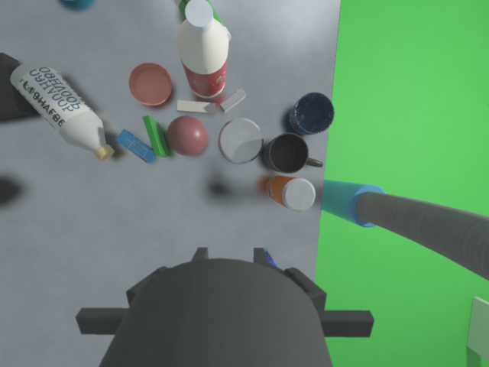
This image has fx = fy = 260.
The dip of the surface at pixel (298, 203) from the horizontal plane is 0 degrees.
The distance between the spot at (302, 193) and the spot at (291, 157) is 0.145 meters.
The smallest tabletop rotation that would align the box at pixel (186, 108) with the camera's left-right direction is 3 degrees.
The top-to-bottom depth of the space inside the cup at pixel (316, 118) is 0.048 meters.
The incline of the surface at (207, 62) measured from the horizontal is 63 degrees.
